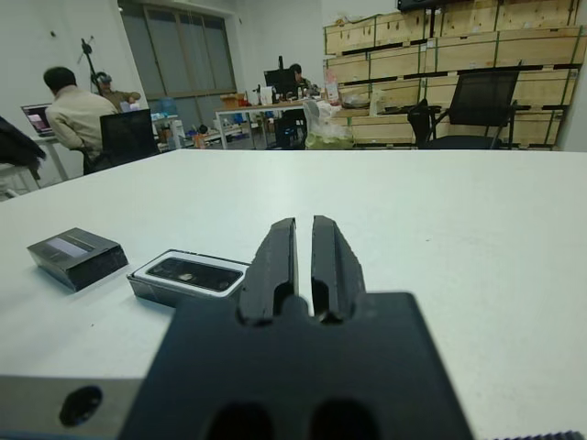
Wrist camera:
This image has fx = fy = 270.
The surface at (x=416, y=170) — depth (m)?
The surface at (x=416, y=170) sits about 0.483m away.
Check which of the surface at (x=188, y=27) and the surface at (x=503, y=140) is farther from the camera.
the surface at (x=188, y=27)
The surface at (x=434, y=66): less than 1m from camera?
no
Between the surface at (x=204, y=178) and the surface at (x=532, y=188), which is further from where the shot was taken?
The surface at (x=204, y=178), it's more distant.
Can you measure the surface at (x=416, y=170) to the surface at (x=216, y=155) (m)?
Close to 0.556m.
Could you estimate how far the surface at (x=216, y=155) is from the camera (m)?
0.787m, roughly.
